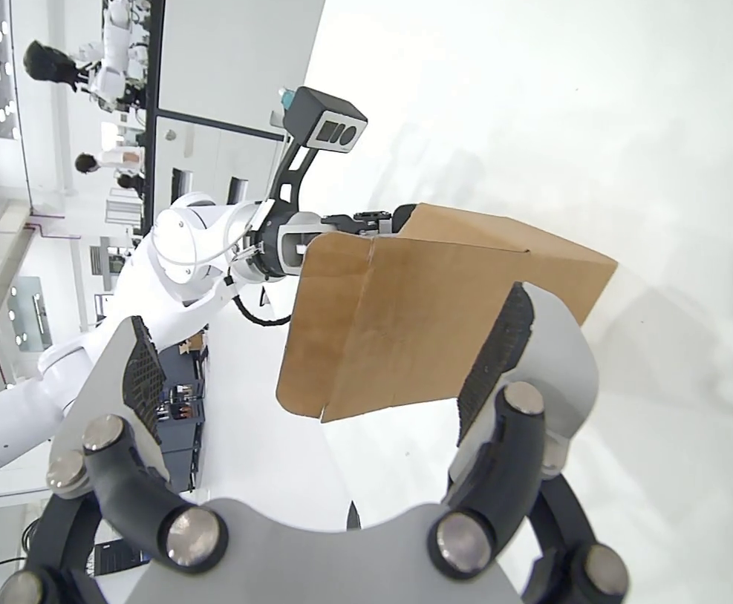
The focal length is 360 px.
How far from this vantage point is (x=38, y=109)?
4.43 meters

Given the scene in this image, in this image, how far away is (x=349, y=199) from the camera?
1.416ft

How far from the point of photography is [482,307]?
0.516 feet

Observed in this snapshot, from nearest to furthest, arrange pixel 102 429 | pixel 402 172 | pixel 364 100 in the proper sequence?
pixel 102 429 → pixel 402 172 → pixel 364 100

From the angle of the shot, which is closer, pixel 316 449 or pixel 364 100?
pixel 364 100

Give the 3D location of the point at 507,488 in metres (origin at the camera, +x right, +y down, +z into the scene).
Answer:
(0.024, 0.033, 0.064)

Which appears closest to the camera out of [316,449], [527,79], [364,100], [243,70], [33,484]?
[527,79]

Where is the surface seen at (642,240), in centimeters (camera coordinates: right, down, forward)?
(14.0, -3.2, 18.6)

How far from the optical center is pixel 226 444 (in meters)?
3.70

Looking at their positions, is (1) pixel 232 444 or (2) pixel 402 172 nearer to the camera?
(2) pixel 402 172

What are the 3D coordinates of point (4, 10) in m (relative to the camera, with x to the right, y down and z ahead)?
(-5.033, -4.107, 3.993)

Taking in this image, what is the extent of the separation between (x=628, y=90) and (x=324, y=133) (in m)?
0.19

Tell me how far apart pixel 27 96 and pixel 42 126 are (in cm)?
42.9

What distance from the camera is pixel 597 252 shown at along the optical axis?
0.662 ft

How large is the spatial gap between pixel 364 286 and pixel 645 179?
0.547ft

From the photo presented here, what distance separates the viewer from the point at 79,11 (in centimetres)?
442.2

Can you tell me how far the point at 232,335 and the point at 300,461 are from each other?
1.78 meters

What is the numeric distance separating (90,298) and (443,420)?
22.576ft

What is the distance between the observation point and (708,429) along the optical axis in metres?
0.16

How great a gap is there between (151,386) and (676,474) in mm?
231

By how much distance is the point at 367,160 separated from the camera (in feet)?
1.31

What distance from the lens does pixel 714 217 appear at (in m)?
0.16
